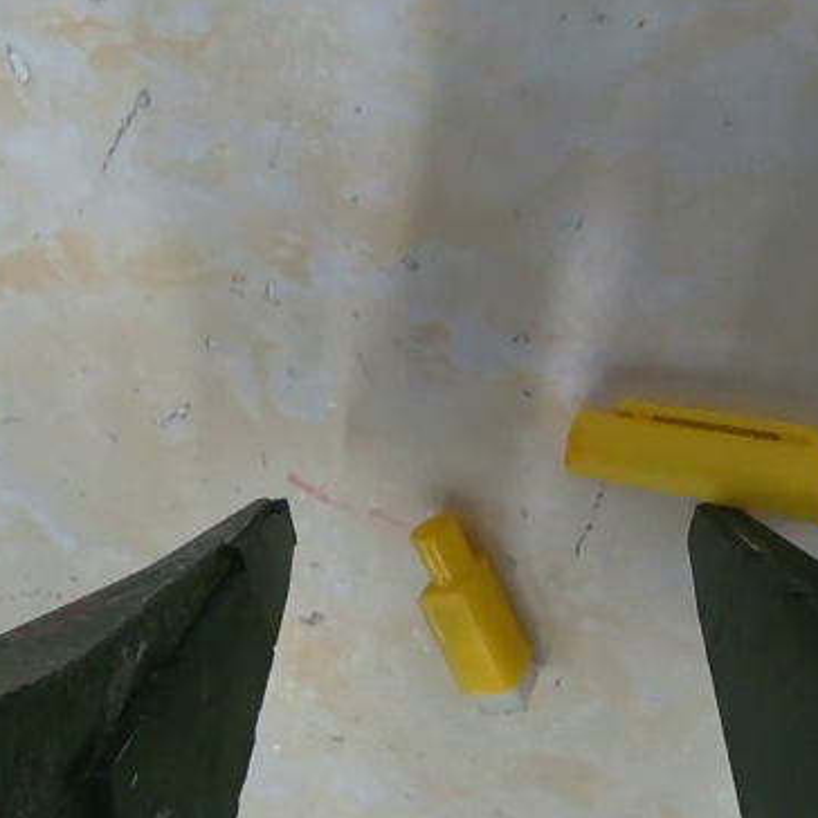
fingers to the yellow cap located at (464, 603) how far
0.023 metres
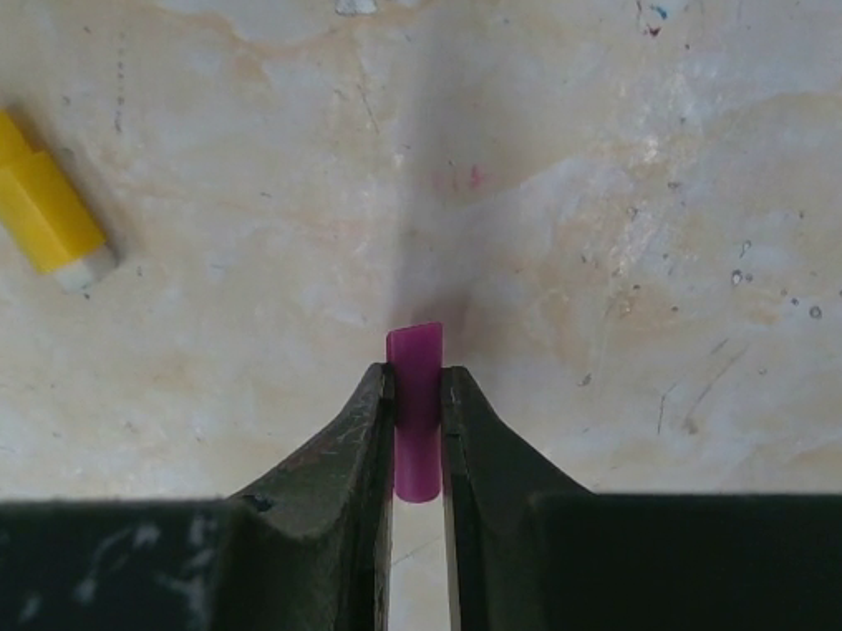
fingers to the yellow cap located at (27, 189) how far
0.095 metres
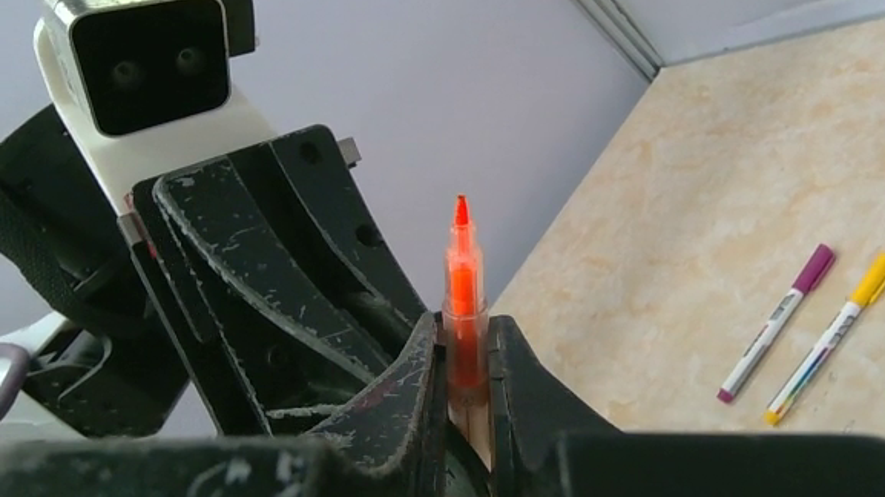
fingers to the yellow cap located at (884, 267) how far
0.370 metres
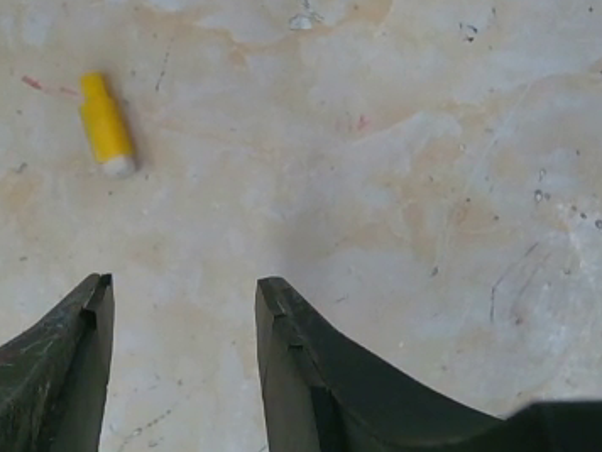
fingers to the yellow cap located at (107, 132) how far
0.116 metres
